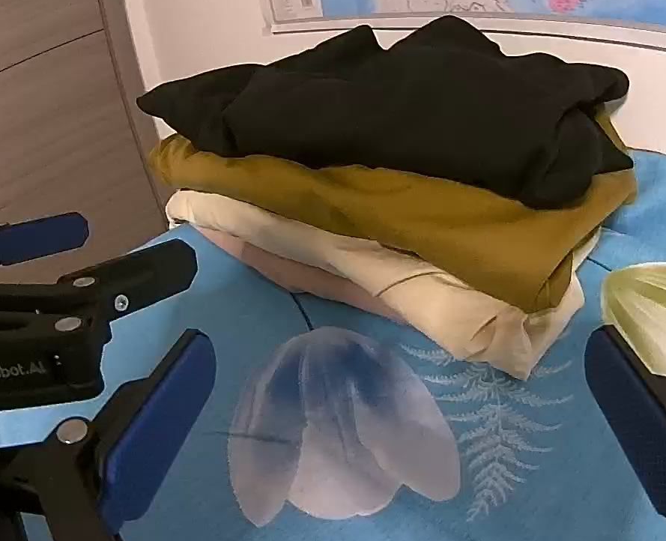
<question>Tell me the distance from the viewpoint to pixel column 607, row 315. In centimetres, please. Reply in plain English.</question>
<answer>Pixel column 607, row 315 has a depth from the camera of 25.8 centimetres.</answer>
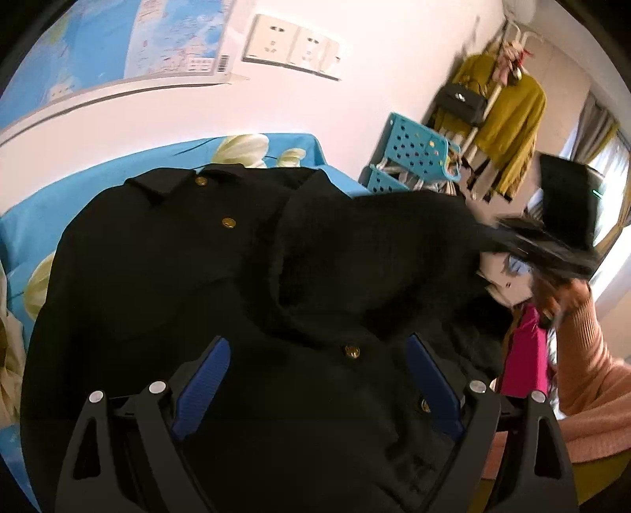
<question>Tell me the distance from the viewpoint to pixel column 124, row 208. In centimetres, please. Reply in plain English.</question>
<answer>Pixel column 124, row 208 has a depth from the camera of 16.8 centimetres.</answer>
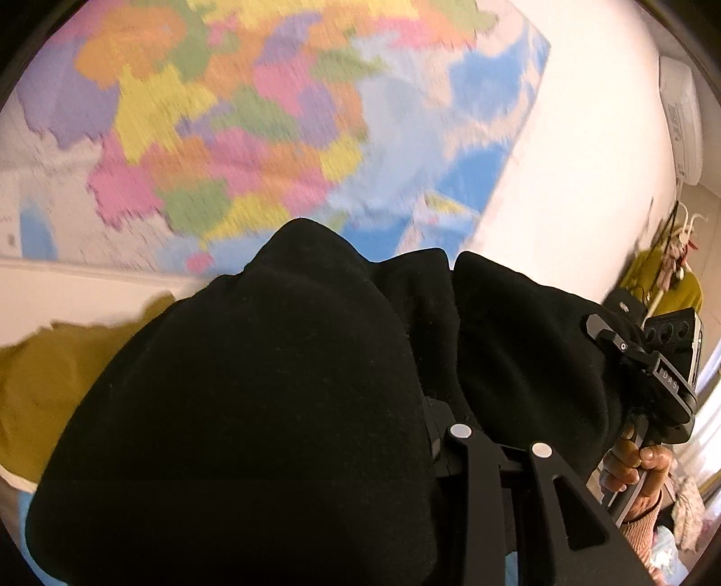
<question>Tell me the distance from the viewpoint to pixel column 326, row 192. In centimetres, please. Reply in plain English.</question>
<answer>Pixel column 326, row 192 has a depth from the camera of 31.6 centimetres.</answer>
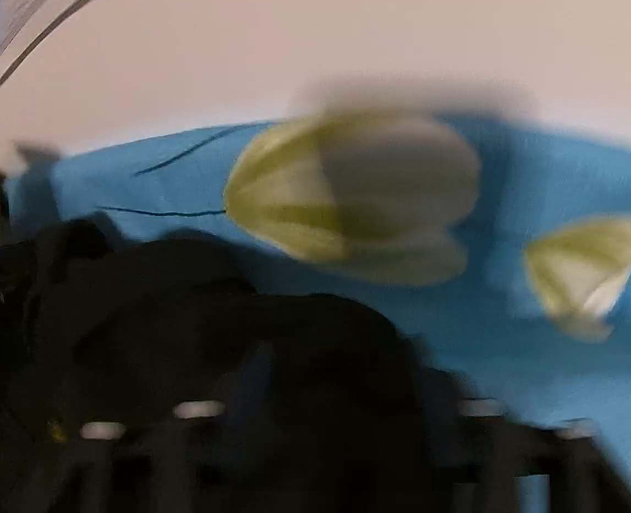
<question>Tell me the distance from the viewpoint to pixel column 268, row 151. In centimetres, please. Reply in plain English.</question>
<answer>Pixel column 268, row 151 has a depth from the camera of 13.9 centimetres.</answer>
